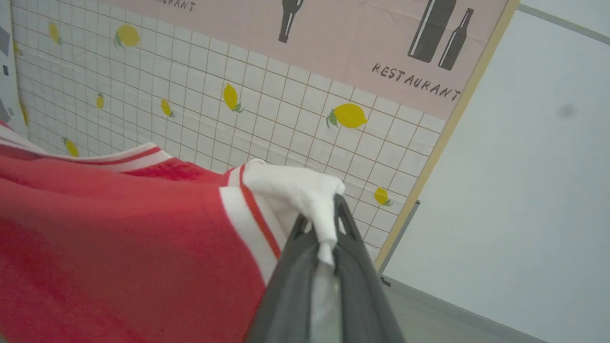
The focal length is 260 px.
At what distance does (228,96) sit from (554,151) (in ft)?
2.61

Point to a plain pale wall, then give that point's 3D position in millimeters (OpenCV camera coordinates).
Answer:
[556,198], at (641, 68, 609)

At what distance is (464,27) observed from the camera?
439 mm

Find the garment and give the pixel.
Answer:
(112, 250)

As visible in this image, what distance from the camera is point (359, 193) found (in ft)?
1.94

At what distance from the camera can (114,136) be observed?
0.78 meters

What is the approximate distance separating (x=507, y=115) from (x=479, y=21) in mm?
280

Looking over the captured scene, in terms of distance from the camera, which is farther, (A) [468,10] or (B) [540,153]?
(B) [540,153]

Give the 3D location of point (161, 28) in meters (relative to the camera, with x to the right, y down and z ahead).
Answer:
(-0.340, -0.340, 0.623)

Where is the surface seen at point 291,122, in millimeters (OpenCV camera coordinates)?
(-29, -111, 592)

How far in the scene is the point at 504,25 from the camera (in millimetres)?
417

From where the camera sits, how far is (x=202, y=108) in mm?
654

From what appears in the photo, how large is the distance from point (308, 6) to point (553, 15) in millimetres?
531

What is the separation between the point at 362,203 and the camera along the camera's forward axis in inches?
23.44

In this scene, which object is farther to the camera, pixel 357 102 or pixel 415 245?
pixel 415 245

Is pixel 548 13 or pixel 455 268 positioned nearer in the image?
pixel 548 13

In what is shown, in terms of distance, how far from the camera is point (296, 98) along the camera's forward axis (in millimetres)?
572

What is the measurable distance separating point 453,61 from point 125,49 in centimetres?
77.1

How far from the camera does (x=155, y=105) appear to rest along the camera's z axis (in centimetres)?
69.6
